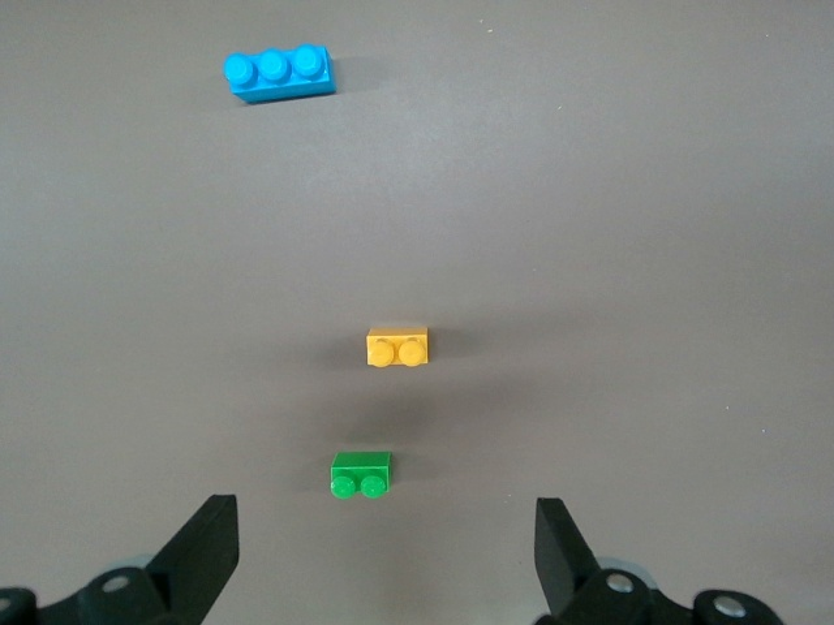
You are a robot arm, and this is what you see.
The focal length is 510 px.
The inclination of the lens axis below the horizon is 80 degrees.
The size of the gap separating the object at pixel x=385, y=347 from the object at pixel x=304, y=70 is 0.24 m.
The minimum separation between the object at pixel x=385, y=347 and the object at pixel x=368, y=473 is 0.12 m.
